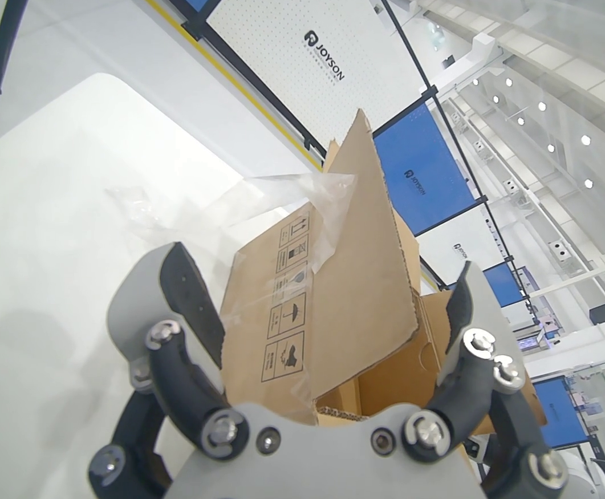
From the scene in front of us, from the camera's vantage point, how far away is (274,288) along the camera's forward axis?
293 mm

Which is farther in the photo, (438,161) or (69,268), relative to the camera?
(438,161)

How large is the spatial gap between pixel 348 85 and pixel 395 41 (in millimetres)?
441

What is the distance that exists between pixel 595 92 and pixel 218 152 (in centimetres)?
563.0

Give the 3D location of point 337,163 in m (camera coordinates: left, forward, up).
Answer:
(-0.035, 0.269, 0.085)

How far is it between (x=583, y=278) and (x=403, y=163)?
482.1cm

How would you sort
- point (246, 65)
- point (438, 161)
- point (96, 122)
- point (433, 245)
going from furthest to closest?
point (433, 245) > point (438, 161) > point (246, 65) > point (96, 122)

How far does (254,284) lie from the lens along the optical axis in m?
0.329

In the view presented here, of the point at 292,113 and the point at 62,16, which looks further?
the point at 292,113

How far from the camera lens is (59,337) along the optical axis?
231 mm

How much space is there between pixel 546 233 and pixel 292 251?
7.061 meters

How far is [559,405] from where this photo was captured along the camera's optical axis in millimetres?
3806

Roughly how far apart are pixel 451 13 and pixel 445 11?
0.425 feet

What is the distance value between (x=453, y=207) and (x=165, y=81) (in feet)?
9.356

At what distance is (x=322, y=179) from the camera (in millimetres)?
217

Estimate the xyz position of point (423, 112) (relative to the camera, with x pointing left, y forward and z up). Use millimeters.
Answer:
(-1018, 2201, 1167)

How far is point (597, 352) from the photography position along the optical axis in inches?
144.80

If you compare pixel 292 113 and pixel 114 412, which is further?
pixel 292 113

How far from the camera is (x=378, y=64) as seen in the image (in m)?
1.977

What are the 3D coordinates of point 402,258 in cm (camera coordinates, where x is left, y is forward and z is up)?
(-5.0, 13.3, -0.5)

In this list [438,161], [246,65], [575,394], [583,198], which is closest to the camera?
[246,65]

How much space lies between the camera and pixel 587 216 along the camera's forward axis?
15.272 ft

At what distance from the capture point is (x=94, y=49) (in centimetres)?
119.8
